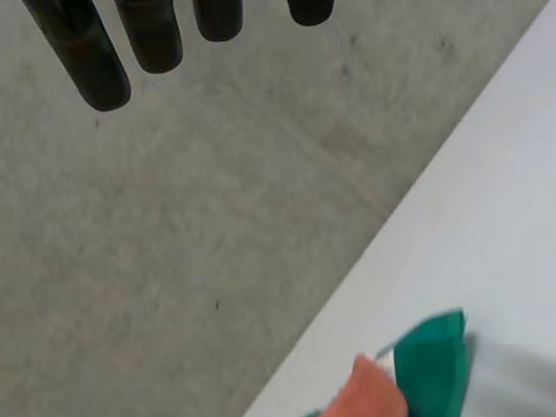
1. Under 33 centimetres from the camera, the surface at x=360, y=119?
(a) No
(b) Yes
(a) No
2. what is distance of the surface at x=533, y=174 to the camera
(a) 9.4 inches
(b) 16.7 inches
(b) 16.7 inches
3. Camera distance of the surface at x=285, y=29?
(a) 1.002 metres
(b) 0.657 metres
(b) 0.657 metres
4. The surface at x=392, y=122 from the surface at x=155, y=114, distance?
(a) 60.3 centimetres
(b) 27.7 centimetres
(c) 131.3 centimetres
(b) 27.7 centimetres
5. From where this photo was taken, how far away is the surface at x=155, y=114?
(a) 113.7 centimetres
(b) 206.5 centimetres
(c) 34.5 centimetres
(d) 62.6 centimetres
(d) 62.6 centimetres
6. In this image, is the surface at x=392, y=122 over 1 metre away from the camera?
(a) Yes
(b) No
(b) No
